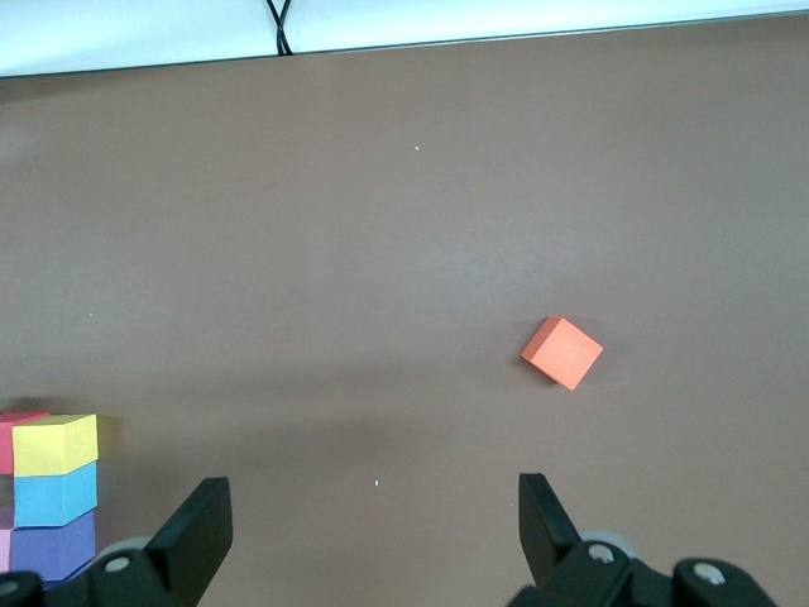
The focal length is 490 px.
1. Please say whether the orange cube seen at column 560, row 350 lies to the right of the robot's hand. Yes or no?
Yes
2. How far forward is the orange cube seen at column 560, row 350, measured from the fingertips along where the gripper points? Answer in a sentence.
The approach depth from the fingertips to the orange cube seen at column 560, row 350 is about 0.389 meters.
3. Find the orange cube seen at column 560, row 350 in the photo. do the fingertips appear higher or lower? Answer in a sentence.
The fingertips are lower in the photo.
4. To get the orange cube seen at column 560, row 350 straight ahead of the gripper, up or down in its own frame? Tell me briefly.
You'd move down.
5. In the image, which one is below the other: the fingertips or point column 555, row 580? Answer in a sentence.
In the image, point column 555, row 580 is below the fingertips.
